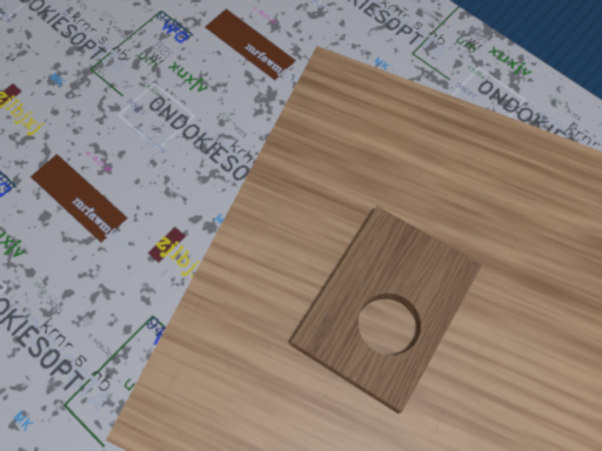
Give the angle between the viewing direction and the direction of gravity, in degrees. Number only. 21
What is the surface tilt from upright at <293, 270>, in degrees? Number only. 90
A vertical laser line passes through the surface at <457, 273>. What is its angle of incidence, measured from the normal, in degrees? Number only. 0
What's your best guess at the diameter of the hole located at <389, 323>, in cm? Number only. 3.6
